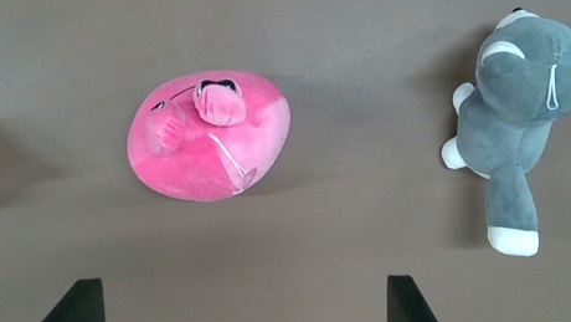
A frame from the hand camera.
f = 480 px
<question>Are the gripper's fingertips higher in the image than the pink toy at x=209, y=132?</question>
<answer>No</answer>
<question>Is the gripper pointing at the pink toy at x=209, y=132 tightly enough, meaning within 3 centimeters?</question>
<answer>No</answer>
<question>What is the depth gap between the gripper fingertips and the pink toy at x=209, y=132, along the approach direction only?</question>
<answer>32.1 centimeters</answer>
